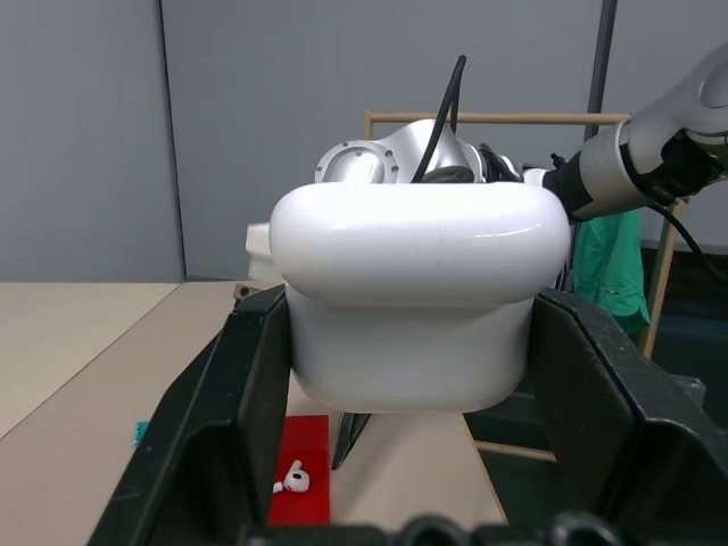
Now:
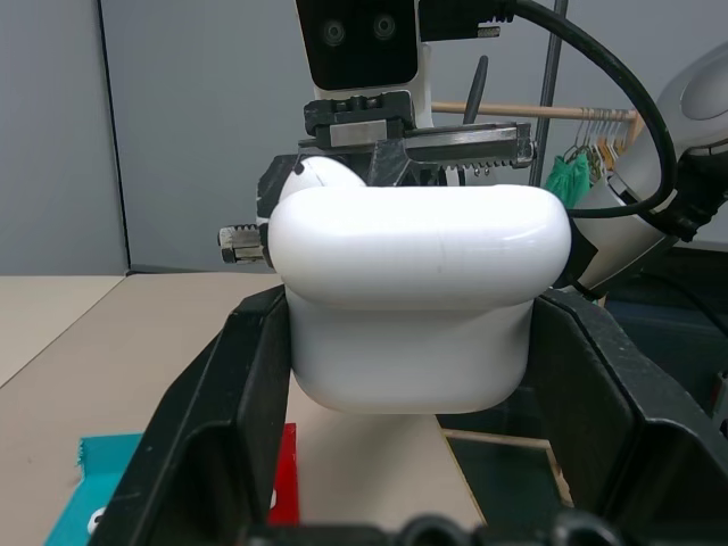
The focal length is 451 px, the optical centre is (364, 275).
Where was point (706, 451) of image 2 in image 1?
on the gripper
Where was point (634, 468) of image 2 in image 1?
on the gripper
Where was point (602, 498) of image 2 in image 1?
on the gripper
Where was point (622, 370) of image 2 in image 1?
on the gripper
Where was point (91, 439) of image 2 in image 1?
hidden
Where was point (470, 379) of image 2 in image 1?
moved
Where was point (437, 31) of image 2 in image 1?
moved
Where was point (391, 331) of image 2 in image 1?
moved
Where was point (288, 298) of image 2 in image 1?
on the gripper
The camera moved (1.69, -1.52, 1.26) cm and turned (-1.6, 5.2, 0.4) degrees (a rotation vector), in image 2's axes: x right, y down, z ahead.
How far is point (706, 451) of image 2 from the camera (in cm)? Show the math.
Same point in image 1: it moves with the camera, so can't triangulate
Depth ≈ 5.7 cm
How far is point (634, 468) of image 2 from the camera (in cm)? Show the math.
Same point in image 1: it moves with the camera, so can't triangulate
Depth ≈ 6.2 cm
